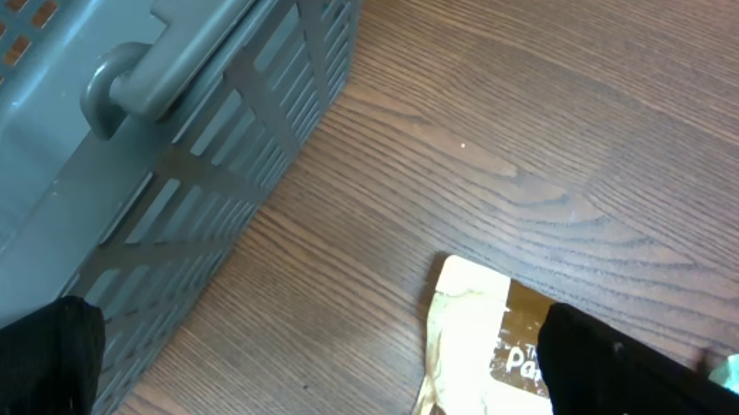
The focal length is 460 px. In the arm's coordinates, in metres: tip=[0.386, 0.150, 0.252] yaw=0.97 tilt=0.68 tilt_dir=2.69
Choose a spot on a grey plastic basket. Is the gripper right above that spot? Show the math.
Grey plastic basket: pixel (75, 169)
Going straight down, the gripper lands at: (351, 279)
Gap right in the image ~ -0.062 m
Gap up in the image ~ 0.035 m
Image right, in the arm's axes = (cos(yaw), sin(yaw)) = (cos(0.97), sin(0.97)) = (0.565, 0.825)
Image up, in the arm's axes = (-sin(yaw), cos(yaw)) = (-0.825, 0.565)
Move = gap right * image right + gap up * image up = -0.062 * (0.565, 0.825) + 0.035 * (-0.825, 0.565) = (-0.064, -0.031) m
Target = tip + move = (0.386, 0.150) + (-0.064, -0.031) = (0.322, 0.119) m
Distance to move = sqrt((-0.064)**2 + (-0.031)**2) = 0.071 m
Lined up (within 0.02 m)? 0.071 >= 0.02, so no
